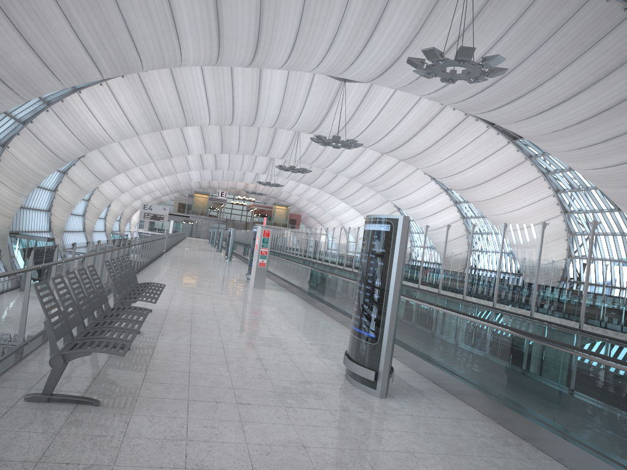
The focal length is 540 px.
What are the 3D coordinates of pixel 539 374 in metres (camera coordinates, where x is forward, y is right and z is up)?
(4.85, 2.02, -1.25)

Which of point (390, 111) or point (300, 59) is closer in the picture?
point (300, 59)

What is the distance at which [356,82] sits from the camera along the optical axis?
41.1 metres

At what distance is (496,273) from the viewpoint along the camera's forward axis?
336 inches

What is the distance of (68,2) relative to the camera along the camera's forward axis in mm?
22779

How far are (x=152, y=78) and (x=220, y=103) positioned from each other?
5892 mm

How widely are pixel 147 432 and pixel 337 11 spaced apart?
25003mm

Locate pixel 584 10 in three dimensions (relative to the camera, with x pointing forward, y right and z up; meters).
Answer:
(24.84, 12.39, 10.26)

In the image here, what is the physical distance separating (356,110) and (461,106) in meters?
11.5

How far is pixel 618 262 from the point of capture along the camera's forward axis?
6.14 m

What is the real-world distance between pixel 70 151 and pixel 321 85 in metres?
20.6

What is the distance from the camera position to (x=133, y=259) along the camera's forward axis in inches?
584

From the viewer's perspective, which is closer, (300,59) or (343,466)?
(343,466)

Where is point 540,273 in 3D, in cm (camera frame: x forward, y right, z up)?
(747, 312, -53)

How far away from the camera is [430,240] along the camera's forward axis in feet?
36.3

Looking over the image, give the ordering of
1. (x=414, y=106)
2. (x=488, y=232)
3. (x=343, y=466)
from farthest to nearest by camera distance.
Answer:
1. (x=414, y=106)
2. (x=488, y=232)
3. (x=343, y=466)

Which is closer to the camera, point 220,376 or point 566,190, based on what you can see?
point 220,376

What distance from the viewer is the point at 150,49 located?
89.0 ft

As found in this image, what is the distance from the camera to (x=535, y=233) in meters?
7.70

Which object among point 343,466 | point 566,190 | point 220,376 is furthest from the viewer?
point 566,190

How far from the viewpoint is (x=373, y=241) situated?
19.3 feet

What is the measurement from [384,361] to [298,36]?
24.7 metres

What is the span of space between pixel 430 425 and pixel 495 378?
3.57 feet
